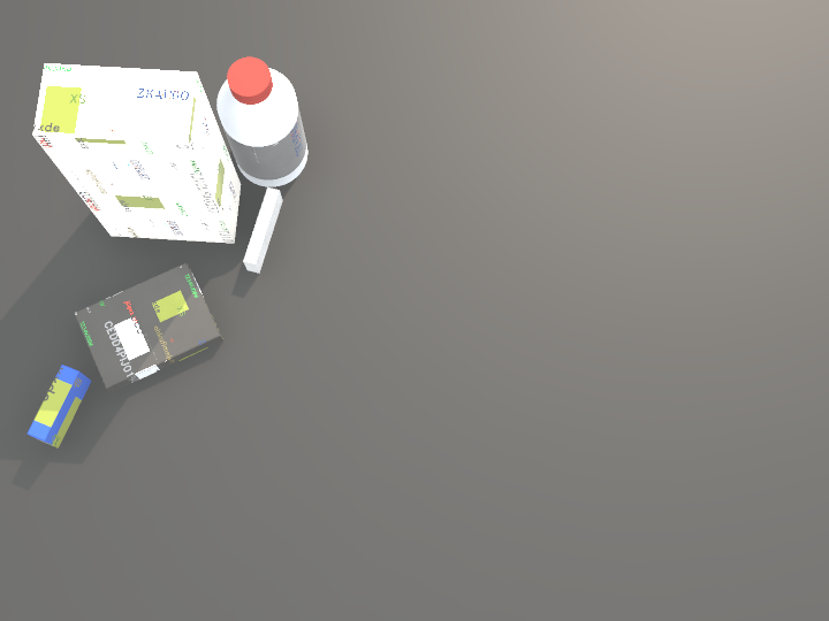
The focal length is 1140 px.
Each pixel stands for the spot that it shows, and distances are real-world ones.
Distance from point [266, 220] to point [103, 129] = 7.3 inches
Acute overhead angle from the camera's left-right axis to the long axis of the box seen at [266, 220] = 75 deg
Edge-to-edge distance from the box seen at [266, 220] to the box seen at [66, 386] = 5.7 inches
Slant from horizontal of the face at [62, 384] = 1 deg
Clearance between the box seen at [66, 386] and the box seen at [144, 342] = 0.4 inches
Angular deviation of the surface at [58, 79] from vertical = 90 deg
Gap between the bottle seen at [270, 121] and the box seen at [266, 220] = 0.4 inches
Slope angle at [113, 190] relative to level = 90 deg
